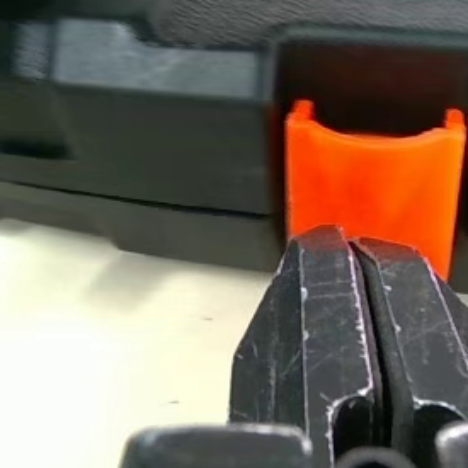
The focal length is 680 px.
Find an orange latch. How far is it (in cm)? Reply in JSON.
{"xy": [382, 186], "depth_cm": 10.4}
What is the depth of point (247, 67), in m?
0.107
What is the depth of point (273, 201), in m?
0.125
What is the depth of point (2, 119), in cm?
12.7
